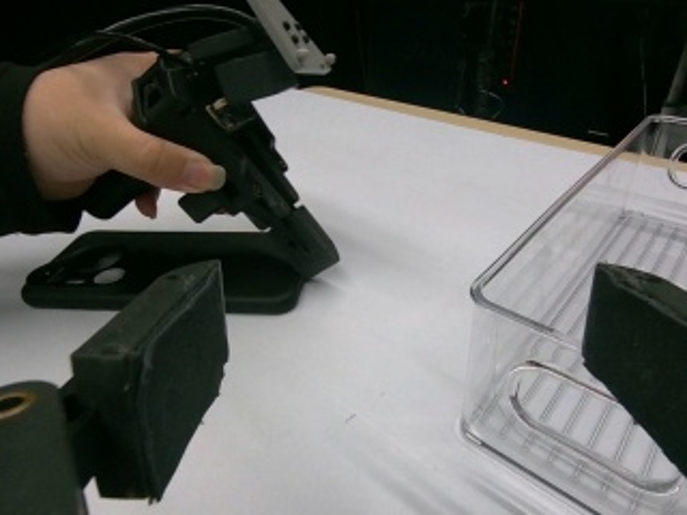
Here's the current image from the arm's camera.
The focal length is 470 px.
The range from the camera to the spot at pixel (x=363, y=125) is 544 mm.
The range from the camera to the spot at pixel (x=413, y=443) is 192 mm.
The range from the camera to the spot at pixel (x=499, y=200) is 372 mm.
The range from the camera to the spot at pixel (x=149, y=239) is 326 mm.
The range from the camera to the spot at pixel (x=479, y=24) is 1815 mm.
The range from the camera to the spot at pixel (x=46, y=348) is 252 mm.
